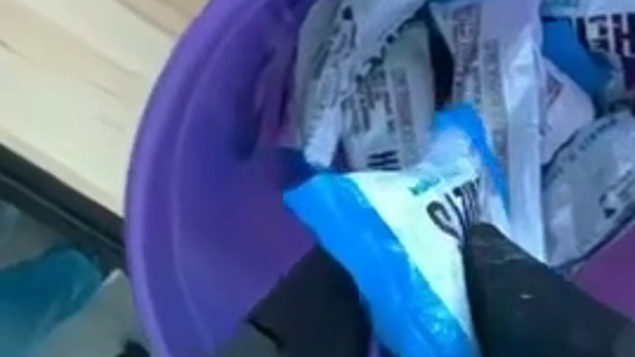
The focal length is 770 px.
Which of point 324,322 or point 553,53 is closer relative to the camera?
point 324,322

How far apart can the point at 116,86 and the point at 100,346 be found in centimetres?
123.6

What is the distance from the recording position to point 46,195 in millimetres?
285

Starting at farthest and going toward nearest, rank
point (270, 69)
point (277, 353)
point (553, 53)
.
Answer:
point (553, 53) > point (270, 69) > point (277, 353)

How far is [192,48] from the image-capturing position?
0.423ft

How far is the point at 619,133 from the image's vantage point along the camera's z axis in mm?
200

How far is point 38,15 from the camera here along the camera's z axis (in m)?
0.255

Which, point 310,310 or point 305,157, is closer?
point 310,310

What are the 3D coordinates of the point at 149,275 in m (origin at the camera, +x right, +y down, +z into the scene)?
(-0.032, 0.018, 0.149)

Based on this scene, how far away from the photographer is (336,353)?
71mm

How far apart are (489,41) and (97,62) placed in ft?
0.457

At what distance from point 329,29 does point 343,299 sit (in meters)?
0.106

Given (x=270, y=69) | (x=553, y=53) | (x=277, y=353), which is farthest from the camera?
(x=553, y=53)

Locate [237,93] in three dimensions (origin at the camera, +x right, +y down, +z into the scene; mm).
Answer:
(-17, -18, 164)

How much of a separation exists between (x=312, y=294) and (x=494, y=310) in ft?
0.063

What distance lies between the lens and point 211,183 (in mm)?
166

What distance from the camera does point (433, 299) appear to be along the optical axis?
0.086 meters

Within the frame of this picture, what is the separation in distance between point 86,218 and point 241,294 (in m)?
0.131

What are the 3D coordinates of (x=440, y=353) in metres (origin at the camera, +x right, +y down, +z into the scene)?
(0.014, 0.019, 0.084)

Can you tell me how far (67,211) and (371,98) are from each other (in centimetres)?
14.5

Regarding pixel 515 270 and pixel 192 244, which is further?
pixel 192 244

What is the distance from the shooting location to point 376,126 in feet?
0.628

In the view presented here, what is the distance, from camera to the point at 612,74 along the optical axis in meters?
0.197
